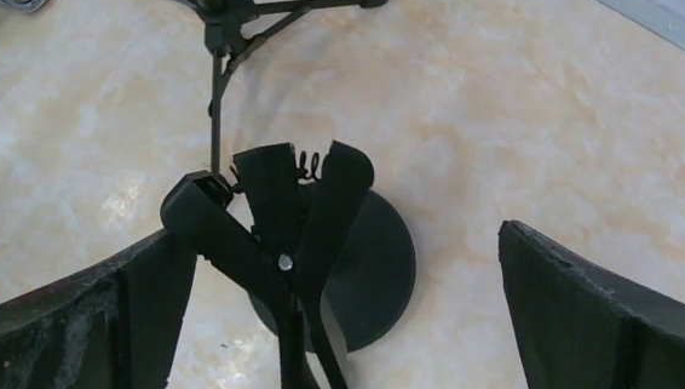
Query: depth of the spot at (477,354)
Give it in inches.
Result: 13.1
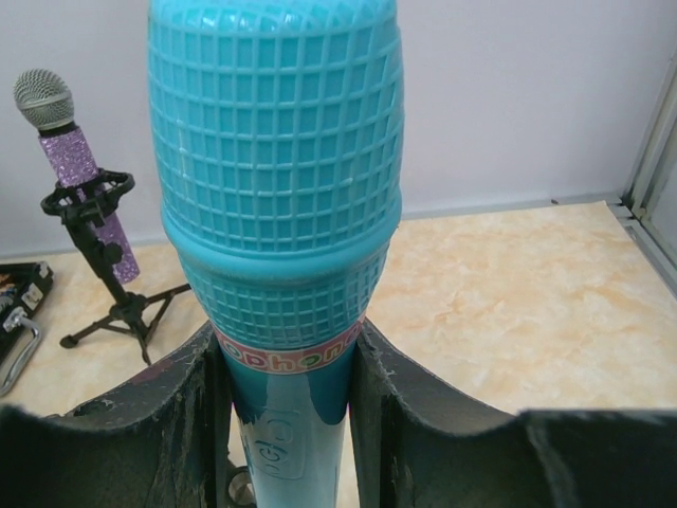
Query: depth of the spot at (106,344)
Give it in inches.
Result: 21.2
